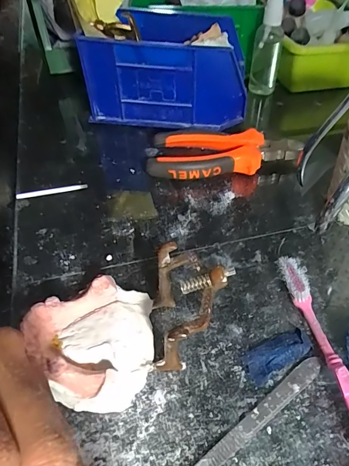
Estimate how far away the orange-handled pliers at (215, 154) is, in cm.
36.0
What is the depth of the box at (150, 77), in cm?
40.1
